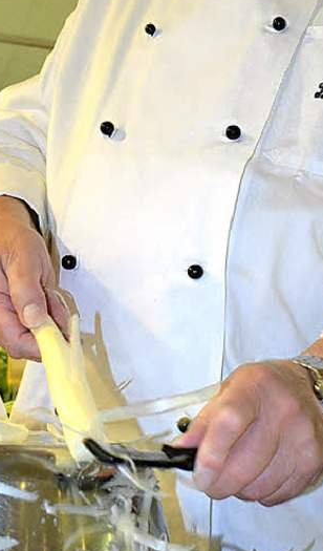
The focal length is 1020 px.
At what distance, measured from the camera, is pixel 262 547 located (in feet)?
4.19

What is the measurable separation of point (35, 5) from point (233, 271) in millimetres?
6443

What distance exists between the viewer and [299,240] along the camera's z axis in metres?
1.39

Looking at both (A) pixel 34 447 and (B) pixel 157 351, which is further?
(B) pixel 157 351

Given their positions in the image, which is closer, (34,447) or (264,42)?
(34,447)

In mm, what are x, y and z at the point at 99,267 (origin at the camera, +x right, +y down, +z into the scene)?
(-90, -13, 1493)

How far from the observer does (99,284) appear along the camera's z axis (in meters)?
1.49

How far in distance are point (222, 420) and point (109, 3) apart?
3.64 feet

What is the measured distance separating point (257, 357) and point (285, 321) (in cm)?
6

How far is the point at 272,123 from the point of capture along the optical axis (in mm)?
1487

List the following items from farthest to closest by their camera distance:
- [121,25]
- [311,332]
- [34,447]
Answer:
1. [121,25]
2. [311,332]
3. [34,447]

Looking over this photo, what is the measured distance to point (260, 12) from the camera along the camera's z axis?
1574 mm

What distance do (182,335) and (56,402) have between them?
388 mm

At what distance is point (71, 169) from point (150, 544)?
0.83 metres

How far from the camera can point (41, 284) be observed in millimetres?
1285

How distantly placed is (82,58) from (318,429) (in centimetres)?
98

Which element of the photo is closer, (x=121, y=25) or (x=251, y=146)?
(x=251, y=146)

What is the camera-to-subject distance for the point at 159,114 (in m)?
1.55

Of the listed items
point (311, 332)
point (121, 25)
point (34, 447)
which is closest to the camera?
point (34, 447)

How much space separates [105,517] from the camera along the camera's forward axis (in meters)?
0.88

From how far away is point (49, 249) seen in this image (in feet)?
5.43

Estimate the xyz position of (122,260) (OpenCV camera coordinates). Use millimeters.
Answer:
(-56, -22, 1473)

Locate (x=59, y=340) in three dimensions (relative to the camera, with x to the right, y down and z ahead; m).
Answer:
(-0.11, 0.07, 1.15)
